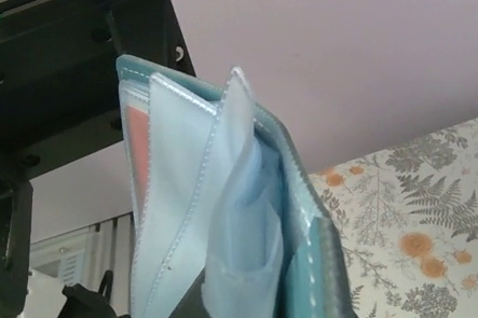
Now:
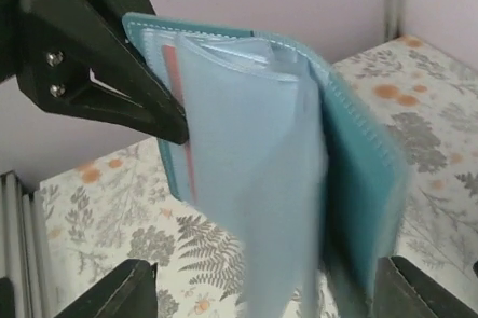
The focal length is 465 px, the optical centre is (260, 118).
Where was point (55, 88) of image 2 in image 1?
moved
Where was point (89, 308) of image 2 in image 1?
on the gripper
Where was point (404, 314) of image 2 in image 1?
on the gripper
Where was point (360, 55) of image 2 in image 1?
out of view
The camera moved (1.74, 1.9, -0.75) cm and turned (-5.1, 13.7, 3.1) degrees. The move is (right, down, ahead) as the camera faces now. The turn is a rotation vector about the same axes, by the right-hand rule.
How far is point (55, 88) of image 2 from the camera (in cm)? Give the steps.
Match in image 1: it moved, so can't triangulate
Depth by eye ≈ 20.3 cm
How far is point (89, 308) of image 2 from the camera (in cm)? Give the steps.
Match in image 1: it moves with the camera, so can't triangulate
Depth by eye ≈ 6.8 cm
